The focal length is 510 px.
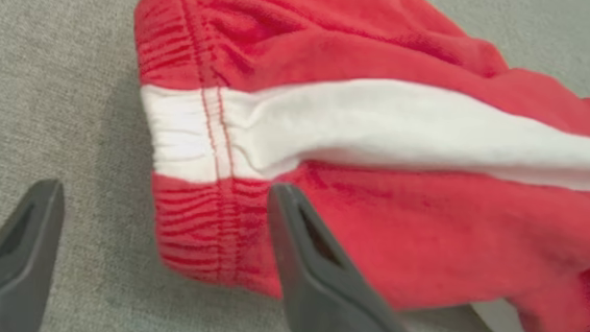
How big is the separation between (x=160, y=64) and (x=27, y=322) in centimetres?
6.9

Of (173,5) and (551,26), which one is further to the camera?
(551,26)

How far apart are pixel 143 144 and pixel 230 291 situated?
5.4 centimetres

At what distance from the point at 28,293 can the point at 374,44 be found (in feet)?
0.337

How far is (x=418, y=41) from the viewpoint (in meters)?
0.161

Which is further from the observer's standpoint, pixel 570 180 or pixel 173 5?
pixel 570 180

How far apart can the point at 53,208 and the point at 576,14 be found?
17.13 inches

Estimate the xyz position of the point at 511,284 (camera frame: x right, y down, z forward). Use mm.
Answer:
(58, 33, 160)

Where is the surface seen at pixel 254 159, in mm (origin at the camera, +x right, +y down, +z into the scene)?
(-9, -2, 119)

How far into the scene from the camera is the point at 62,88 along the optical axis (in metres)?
0.150

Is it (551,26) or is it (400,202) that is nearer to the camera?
(400,202)

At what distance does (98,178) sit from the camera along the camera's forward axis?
0.146 m

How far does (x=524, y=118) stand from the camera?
0.163 metres

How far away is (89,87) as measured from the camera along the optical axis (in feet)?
0.510

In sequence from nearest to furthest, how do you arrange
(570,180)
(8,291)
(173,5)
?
(8,291) < (173,5) < (570,180)

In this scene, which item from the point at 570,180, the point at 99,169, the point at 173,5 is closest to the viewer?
the point at 173,5

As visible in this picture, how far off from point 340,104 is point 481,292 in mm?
67

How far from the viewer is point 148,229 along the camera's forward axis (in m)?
0.149

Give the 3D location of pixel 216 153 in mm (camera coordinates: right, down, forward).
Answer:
(-17, -3, 115)

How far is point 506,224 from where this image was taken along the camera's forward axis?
155 millimetres

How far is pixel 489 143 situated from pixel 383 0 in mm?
51

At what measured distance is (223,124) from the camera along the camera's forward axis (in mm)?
118

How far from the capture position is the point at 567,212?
16.7 cm
